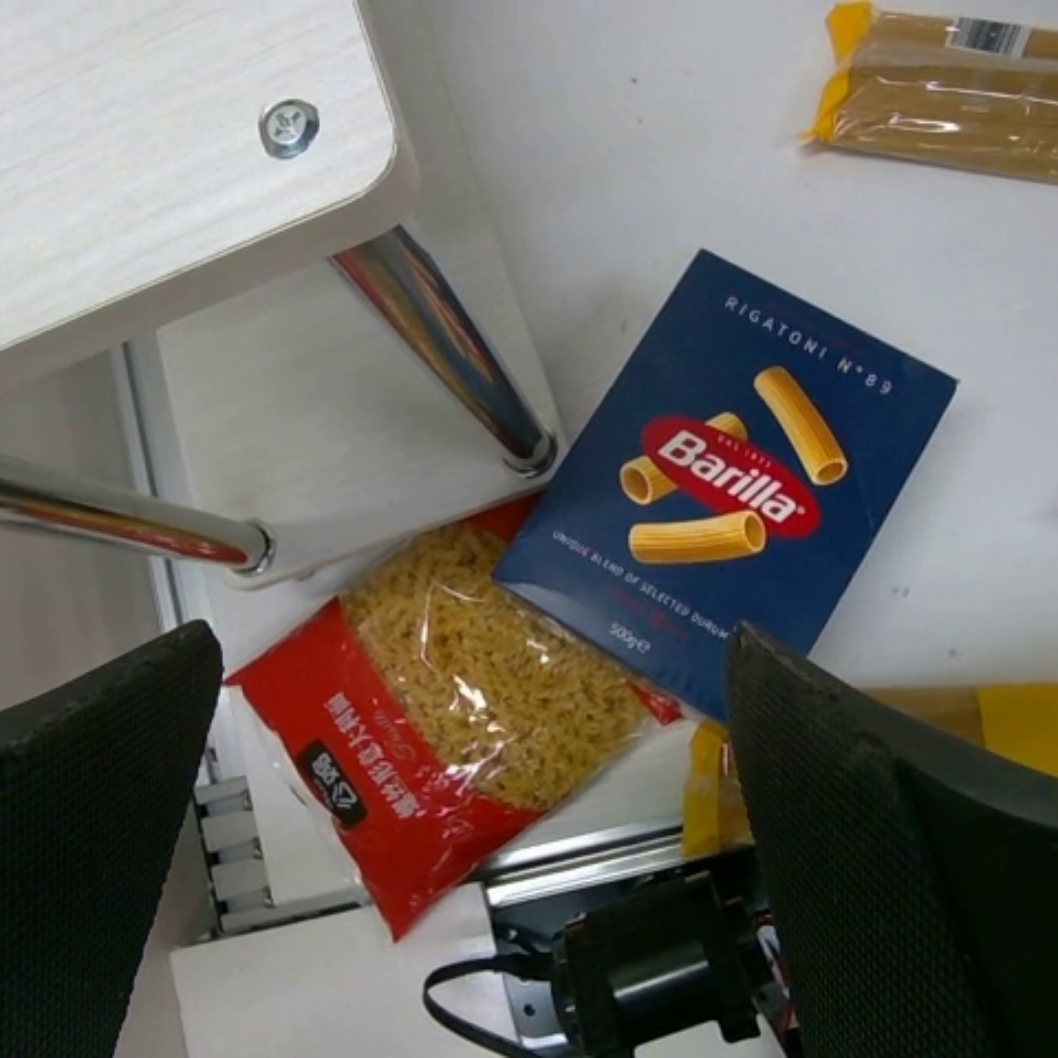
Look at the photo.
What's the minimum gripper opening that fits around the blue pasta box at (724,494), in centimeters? Best guess: 13.7 cm.
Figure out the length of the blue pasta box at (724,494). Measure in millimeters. I make the blue pasta box at (724,494) about 194 mm.
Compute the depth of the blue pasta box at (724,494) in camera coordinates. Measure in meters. 0.392 m.
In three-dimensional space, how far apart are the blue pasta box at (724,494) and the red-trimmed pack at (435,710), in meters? Looks like 0.185 m.
